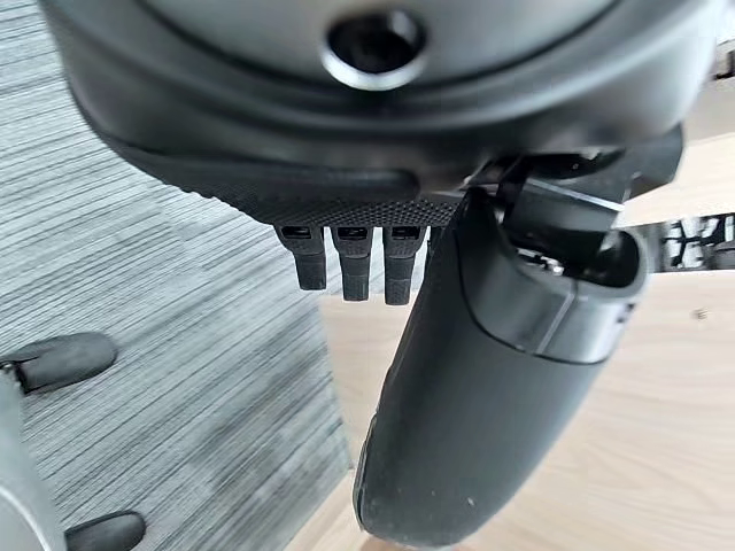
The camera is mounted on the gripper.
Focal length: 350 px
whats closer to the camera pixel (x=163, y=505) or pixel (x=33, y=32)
Pixel (x=33, y=32)
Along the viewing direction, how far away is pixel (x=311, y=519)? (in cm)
73.3 cm
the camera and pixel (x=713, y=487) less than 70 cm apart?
Yes
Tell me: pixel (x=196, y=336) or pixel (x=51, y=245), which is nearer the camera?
Pixel (x=51, y=245)
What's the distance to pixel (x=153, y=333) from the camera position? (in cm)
57.3 cm
